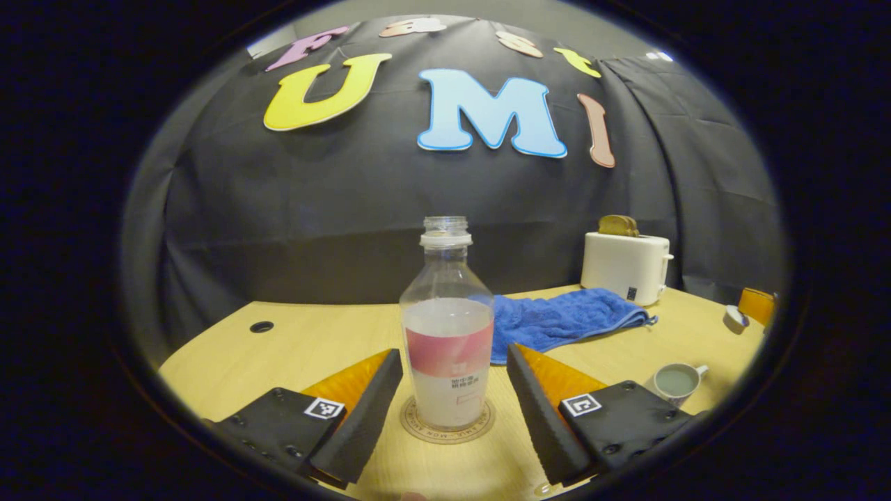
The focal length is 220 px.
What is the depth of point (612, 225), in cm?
45.8
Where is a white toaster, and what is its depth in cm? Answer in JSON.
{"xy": [614, 256], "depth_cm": 42.7}
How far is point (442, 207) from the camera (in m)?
0.470
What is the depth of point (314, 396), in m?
0.063
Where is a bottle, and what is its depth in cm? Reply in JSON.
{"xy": [447, 301], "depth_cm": 12.6}
